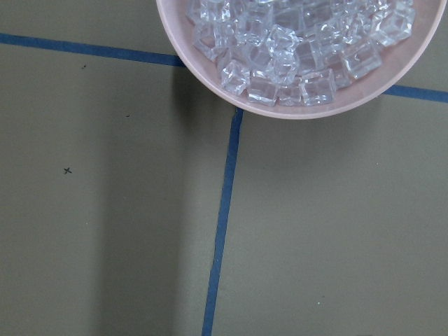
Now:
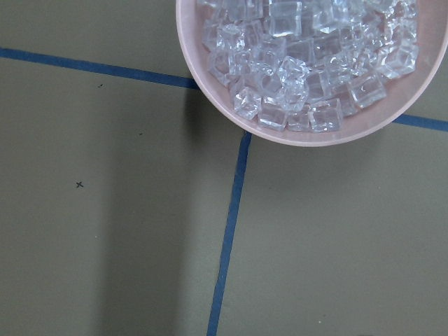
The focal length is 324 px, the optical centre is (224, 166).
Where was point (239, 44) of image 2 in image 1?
[225, 15]
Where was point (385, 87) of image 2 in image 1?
[380, 54]
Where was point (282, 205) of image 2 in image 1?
[277, 185]
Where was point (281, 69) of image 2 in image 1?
[269, 39]
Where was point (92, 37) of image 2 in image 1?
[72, 16]
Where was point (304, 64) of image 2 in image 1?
[293, 32]
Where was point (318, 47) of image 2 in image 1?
[308, 14]
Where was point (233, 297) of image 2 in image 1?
[230, 280]
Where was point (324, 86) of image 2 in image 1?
[315, 56]
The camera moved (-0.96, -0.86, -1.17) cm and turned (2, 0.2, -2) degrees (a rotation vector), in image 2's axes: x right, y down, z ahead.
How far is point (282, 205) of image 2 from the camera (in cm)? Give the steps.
Same point in image 1: (277, 185)
Lens distortion: small
Without the rotation = (277, 185) rotated by (-2, -0.2, 2) degrees = (275, 198)
Parallax in x = 275 - 282 = -7 px, too small to triangulate
Depth ~ 34.3 cm
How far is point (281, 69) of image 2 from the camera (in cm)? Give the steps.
Same point in image 1: (269, 39)
Lens distortion: small
Without the rotation = (269, 39) rotated by (-2, -0.2, 2) degrees = (271, 54)
Parallax in y = 54 - 69 = -15 px
Pixels from centre = 54 - 166 = -112 px
Depth = (focal length * move down - pixels from centre * move ahead) / parallax = (324 * (-0.86) - (-112) * (-1.17)) / (-15) = (-278.64 - 131.04) / (-15) = -409.68 / (-15) = 27.3 cm
